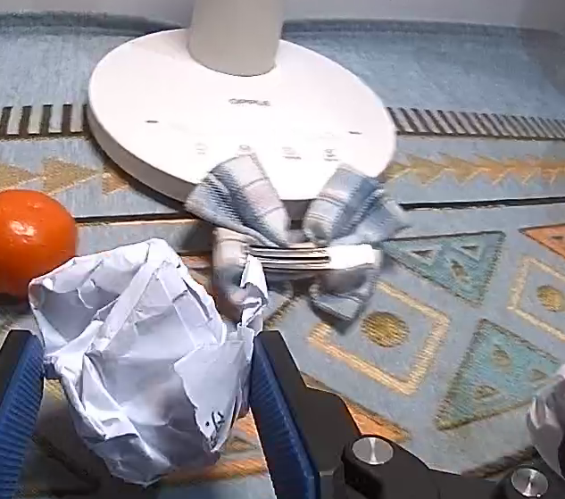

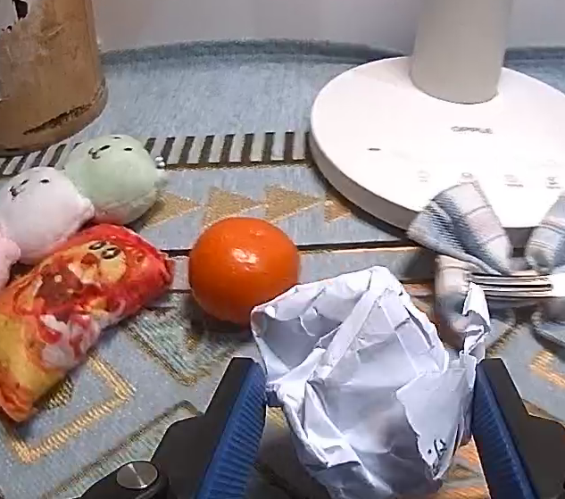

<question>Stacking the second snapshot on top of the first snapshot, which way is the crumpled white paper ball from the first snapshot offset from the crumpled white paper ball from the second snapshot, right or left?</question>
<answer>left</answer>
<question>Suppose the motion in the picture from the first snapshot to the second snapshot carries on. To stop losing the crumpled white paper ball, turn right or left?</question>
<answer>right</answer>
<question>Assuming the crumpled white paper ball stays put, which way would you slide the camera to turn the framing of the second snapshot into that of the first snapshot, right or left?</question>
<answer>right</answer>
